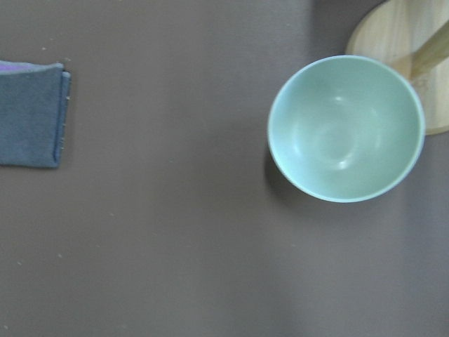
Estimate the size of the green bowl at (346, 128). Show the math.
True size ≈ 13.5 cm
Opposite edges: (268, 128), (424, 128)
Size in pixels = 424 - 268 = 156 px
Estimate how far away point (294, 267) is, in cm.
34.4
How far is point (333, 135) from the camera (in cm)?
34.4
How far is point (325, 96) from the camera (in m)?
0.339
